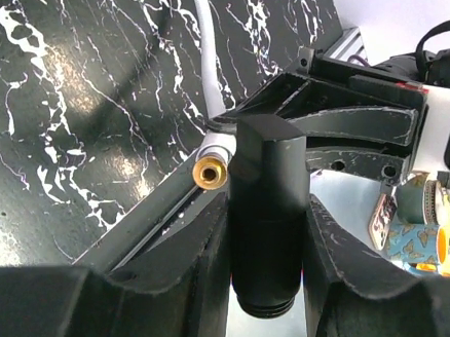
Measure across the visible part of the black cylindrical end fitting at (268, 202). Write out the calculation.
Physical span ≈ 6.3 cm
Edge pixels: (268, 114), (268, 317)
Span in the image = 317 - 114 = 203 px
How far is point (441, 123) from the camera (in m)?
0.250
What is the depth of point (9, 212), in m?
0.303
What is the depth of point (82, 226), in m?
0.349
